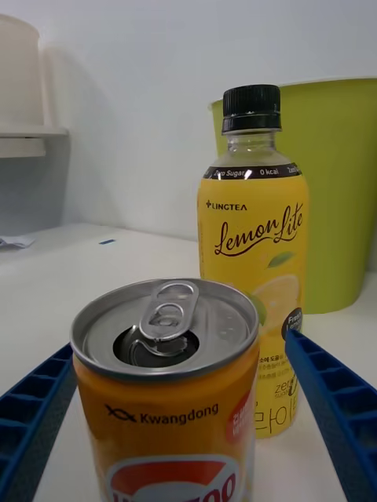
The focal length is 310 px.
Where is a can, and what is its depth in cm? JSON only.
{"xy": [169, 392], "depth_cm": 6.4}
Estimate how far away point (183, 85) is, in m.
0.555
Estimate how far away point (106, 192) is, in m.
0.794
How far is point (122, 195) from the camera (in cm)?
75.5
